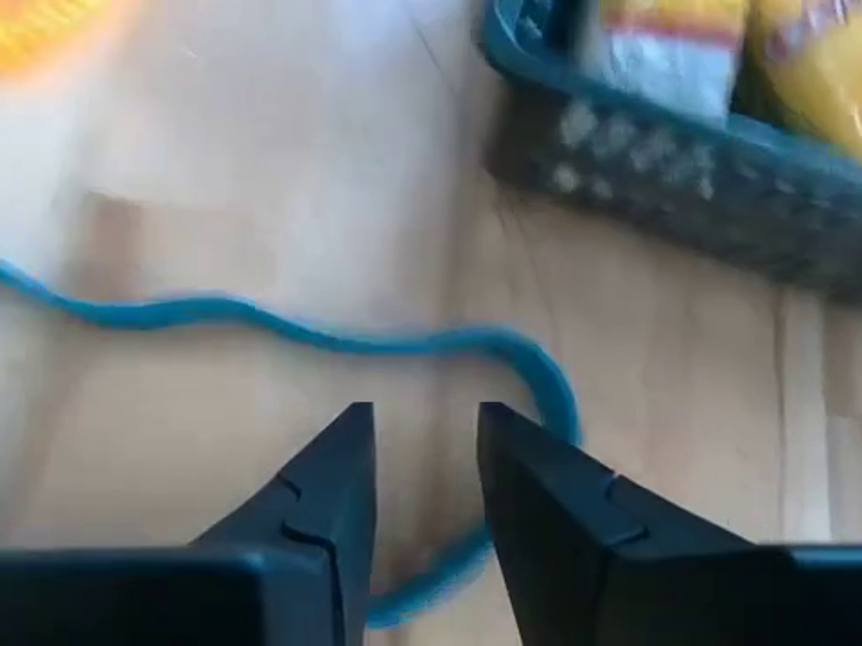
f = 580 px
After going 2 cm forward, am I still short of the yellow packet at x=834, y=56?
yes

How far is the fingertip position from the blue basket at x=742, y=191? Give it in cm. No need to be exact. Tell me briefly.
approx 7 cm

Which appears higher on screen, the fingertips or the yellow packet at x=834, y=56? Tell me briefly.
The yellow packet at x=834, y=56 is higher in the photo.

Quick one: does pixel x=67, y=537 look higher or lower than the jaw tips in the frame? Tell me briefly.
Pixel x=67, y=537 is lower in the frame.

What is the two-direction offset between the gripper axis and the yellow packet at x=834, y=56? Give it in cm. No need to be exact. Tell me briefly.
Slide 9 cm to the right and 7 cm up.

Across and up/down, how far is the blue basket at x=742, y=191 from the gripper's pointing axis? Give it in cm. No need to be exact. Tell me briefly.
Go 5 cm to the right and 4 cm up.

